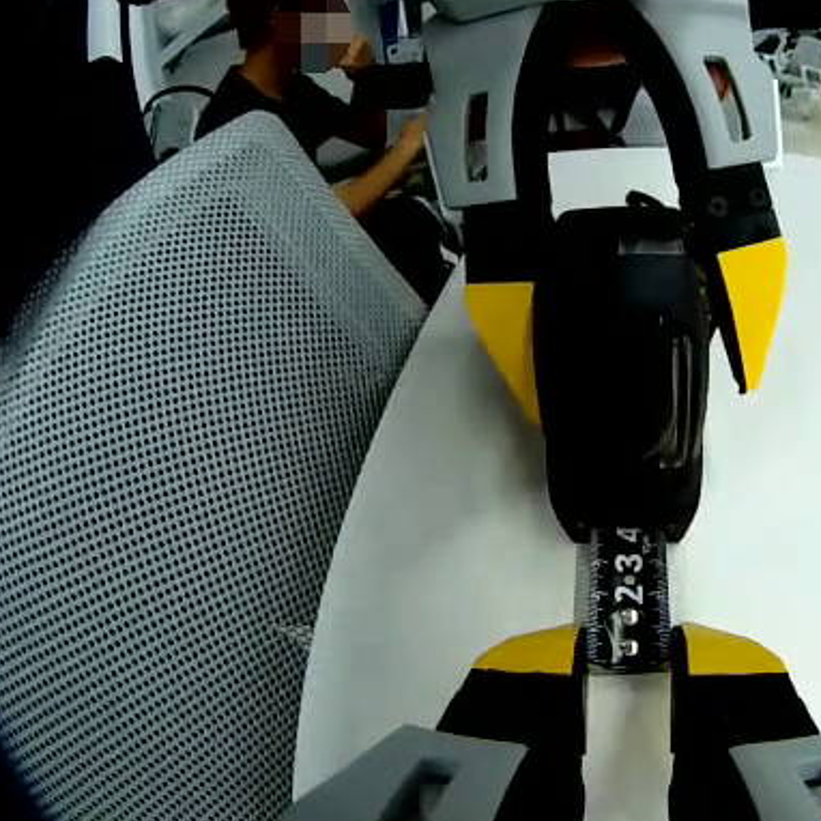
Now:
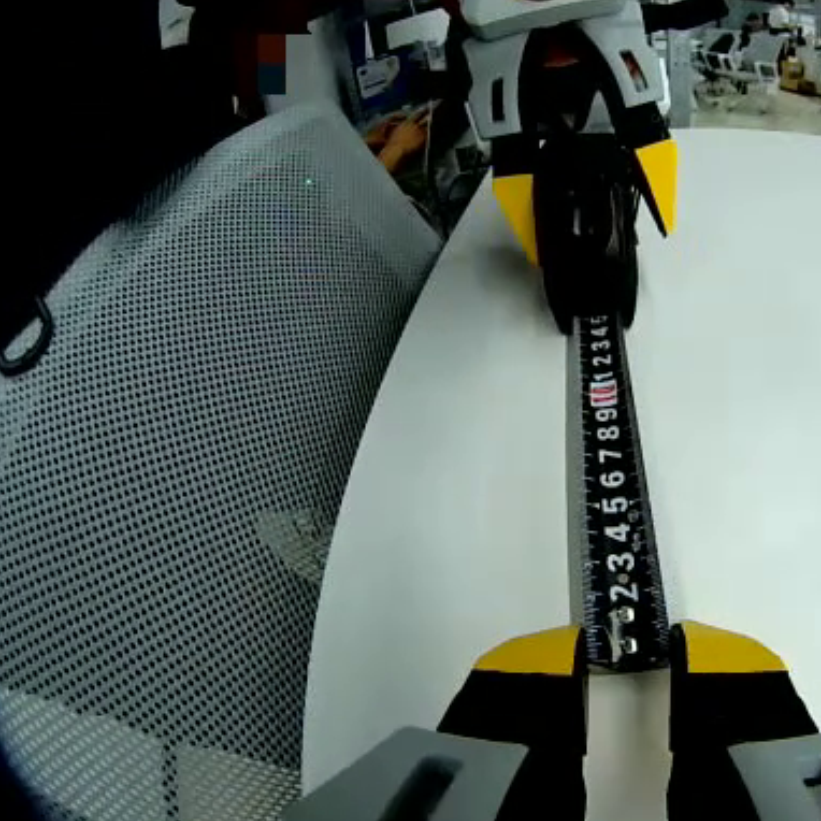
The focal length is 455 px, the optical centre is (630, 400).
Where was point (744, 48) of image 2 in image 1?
[790, 50]
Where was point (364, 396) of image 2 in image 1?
[313, 551]
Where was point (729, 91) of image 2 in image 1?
hidden
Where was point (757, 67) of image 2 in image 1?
[803, 71]
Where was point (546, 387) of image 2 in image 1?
hidden
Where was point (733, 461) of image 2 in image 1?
hidden
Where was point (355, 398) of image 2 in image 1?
[302, 557]
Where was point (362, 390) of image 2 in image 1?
[310, 544]
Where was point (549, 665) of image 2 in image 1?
on the gripper
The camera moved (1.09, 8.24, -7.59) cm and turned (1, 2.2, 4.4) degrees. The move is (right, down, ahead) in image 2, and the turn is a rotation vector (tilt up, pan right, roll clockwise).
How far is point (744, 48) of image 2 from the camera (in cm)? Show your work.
Match in image 1: (790, 50)
Lens distortion: too large to triangulate
Estimated depth ~ 302.5 cm
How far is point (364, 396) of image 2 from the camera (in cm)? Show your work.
Match in image 1: (313, 551)
Lens distortion: too large to triangulate
Estimated depth ~ 22.6 cm
